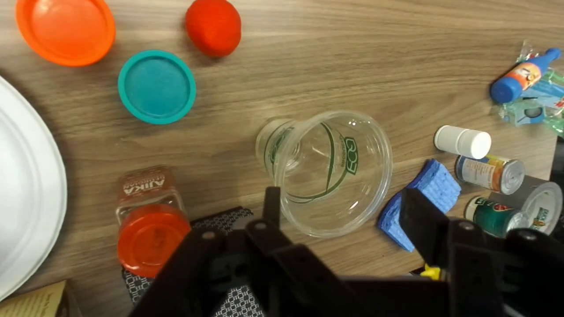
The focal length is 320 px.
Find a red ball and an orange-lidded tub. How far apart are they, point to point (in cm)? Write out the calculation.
Red ball: pixel (213, 27), depth: about 24.0 cm
Orange-lidded tub: pixel (65, 33), depth: about 20.1 cm
Difference in the image plane: about 8.6 cm
Depth difference = 24.0 - 20.1 = 3.9 cm
Total distance = sqrt(difference in the image plane^2 + depth difference^2) = sqrt(8.6^2 + 3.9^2) = 9.4 cm
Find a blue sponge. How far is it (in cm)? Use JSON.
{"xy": [435, 183], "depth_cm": 40.4}
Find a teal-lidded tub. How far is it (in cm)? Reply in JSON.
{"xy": [157, 87], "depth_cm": 22.9}
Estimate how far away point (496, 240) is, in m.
0.122
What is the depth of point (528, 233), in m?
0.114
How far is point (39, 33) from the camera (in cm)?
19.6
